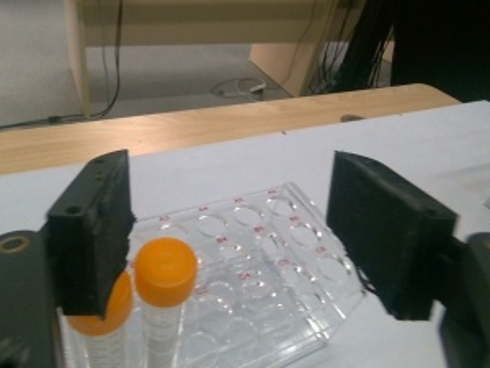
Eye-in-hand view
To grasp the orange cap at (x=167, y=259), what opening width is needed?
0.7 inches
